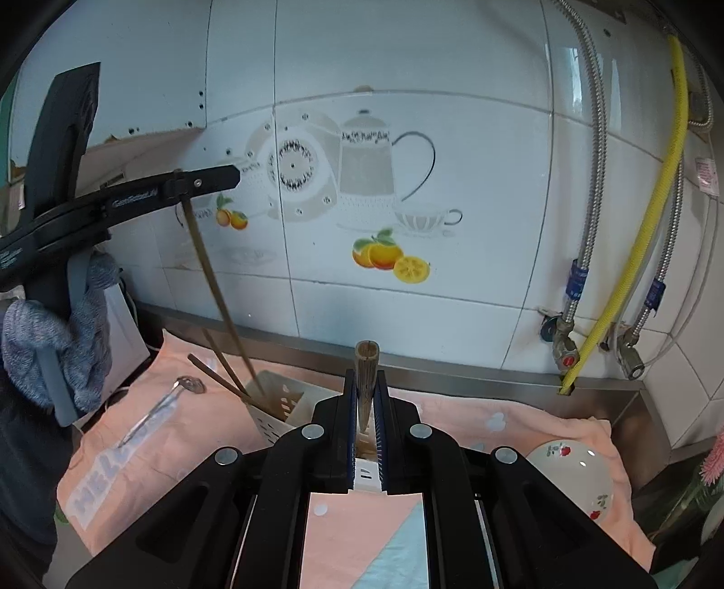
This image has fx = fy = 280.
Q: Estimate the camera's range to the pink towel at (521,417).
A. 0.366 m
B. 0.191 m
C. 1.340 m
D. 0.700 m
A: A.
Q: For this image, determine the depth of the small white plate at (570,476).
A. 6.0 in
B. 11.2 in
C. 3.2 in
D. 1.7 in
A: B.
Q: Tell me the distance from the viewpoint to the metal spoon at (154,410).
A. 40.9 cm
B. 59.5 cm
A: A.
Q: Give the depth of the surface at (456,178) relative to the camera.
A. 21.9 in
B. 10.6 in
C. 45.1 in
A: B.
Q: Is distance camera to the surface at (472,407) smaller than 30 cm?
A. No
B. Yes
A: A.
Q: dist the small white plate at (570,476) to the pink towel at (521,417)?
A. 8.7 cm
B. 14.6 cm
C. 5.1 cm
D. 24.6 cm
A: B.
